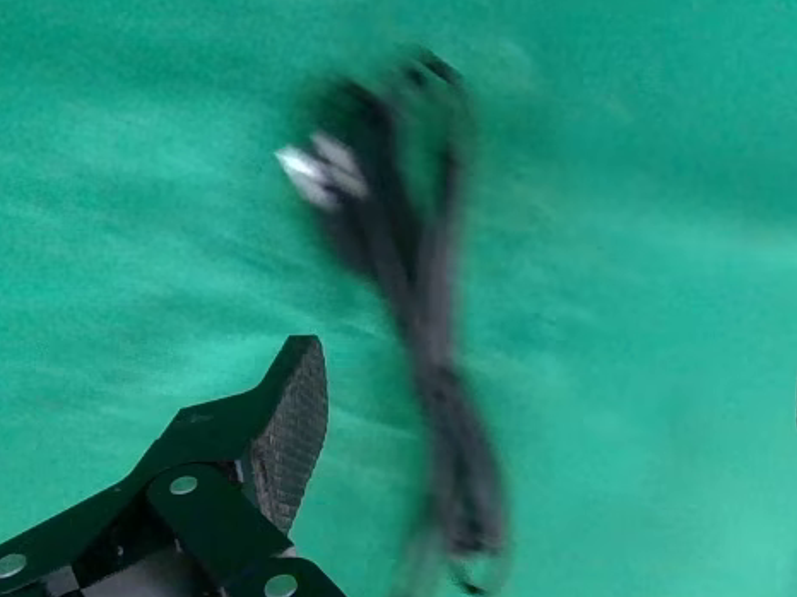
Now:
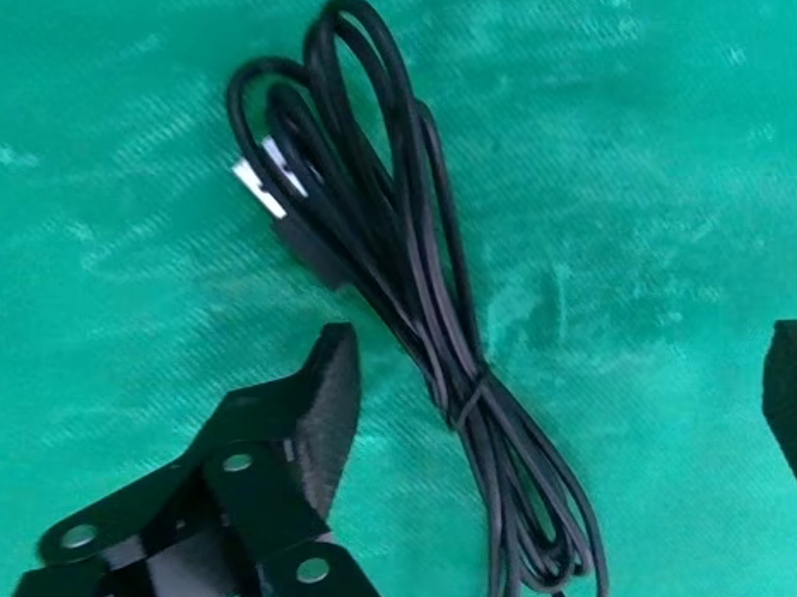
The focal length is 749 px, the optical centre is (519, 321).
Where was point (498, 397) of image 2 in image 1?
moved
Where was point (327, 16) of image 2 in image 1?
moved
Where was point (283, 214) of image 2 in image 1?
moved
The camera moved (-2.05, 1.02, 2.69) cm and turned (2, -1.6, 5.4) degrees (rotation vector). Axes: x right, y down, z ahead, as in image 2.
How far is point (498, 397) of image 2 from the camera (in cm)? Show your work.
Match in image 1: it moved, so can't triangulate
Depth by eye ≈ 16.4 cm
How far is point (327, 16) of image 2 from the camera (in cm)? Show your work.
Match in image 1: it moved, so can't triangulate
Depth by eye ≈ 13.7 cm
